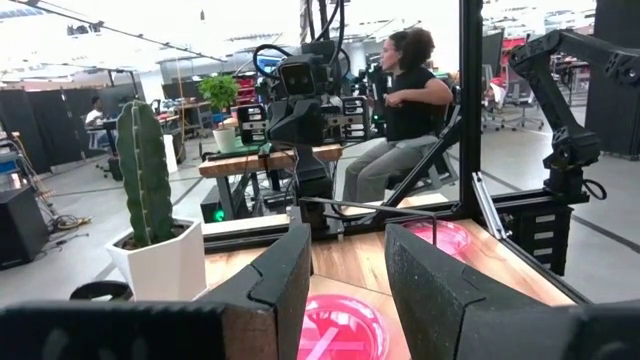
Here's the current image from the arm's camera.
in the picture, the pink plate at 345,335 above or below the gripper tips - Below.
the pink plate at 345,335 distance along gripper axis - 0.211 m.
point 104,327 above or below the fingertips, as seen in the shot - Below.
